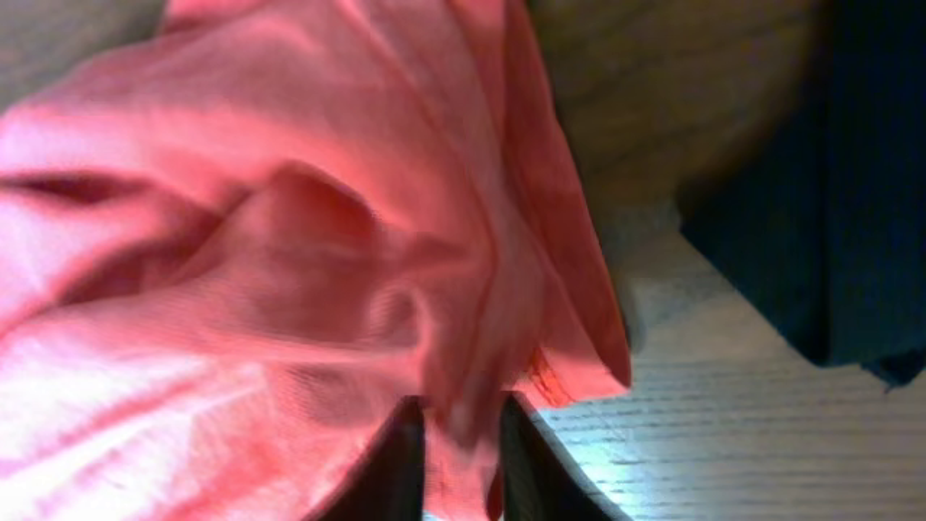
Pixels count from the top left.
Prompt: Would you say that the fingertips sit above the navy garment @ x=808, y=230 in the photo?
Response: no

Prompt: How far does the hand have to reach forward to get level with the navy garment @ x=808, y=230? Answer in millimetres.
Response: 19 mm

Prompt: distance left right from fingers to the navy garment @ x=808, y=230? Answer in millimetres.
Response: 72 mm right

